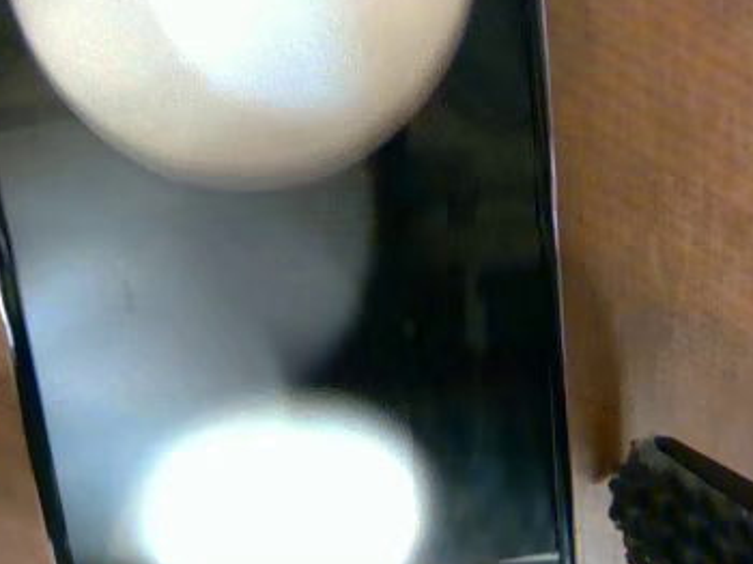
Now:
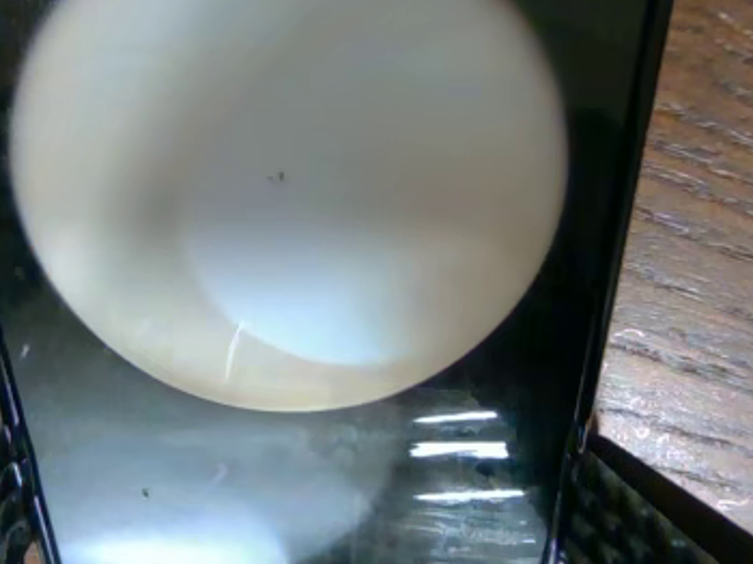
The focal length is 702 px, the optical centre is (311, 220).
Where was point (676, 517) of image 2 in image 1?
on the gripper
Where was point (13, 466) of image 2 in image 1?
on the gripper
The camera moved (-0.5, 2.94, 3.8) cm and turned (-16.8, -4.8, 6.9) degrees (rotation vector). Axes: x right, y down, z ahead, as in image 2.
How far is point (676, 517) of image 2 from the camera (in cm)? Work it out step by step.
Same point in image 1: it moves with the camera, so can't triangulate
Estimated depth ≈ 7.1 cm
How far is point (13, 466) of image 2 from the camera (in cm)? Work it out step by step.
Same point in image 1: it moves with the camera, so can't triangulate
Estimated depth ≈ 8.8 cm
